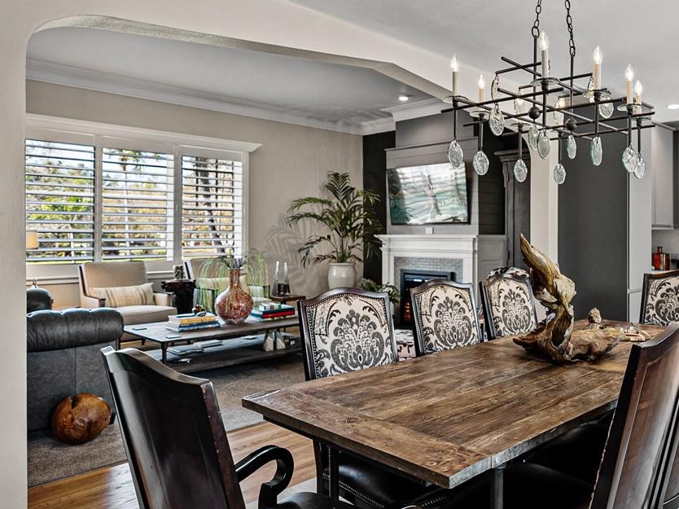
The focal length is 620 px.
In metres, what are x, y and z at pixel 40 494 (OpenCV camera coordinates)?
(-1.36, 1.13, 3.22)

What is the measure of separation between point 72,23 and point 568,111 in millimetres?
1974

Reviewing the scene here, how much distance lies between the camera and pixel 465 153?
623 cm

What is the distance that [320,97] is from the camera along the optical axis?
21.7 ft

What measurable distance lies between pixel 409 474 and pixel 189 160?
19.9 feet

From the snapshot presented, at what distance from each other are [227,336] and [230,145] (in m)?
2.81

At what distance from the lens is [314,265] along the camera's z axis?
7.99 metres

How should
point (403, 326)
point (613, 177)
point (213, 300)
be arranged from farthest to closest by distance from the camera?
point (403, 326) → point (213, 300) → point (613, 177)

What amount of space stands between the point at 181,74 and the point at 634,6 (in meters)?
4.27

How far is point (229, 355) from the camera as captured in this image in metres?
5.67

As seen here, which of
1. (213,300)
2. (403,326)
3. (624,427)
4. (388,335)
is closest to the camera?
(624,427)

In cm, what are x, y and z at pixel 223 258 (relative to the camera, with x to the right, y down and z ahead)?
(-100, 3, 588)

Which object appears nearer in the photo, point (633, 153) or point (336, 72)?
point (633, 153)

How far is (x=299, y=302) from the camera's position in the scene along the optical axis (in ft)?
8.17

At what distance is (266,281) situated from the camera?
759 cm

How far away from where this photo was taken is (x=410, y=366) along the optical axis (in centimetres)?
243

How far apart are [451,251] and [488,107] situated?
11.5 ft

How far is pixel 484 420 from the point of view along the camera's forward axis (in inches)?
68.0

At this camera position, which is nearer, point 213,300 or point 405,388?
point 405,388

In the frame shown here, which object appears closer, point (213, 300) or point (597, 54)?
point (597, 54)

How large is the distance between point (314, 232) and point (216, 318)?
2.64 m

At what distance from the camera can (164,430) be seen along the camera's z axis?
1.23 metres

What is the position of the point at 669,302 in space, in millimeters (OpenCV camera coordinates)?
(2004, 295, 3468)
